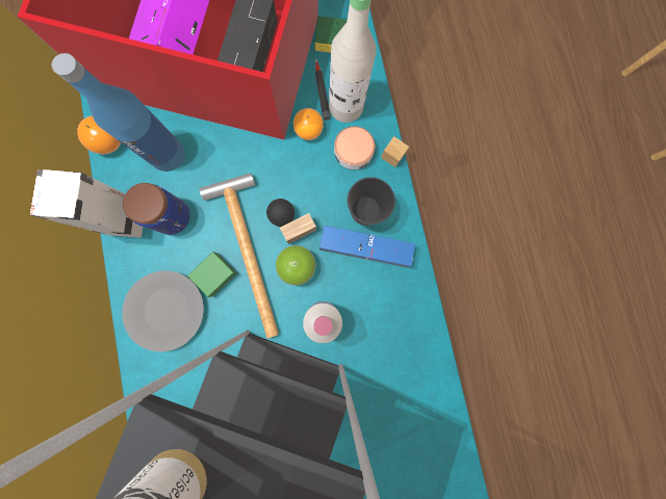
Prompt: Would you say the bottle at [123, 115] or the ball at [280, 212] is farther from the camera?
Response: ball

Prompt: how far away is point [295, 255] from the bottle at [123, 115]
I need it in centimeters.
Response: 35.5

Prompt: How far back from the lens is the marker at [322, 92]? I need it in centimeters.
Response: 75.6

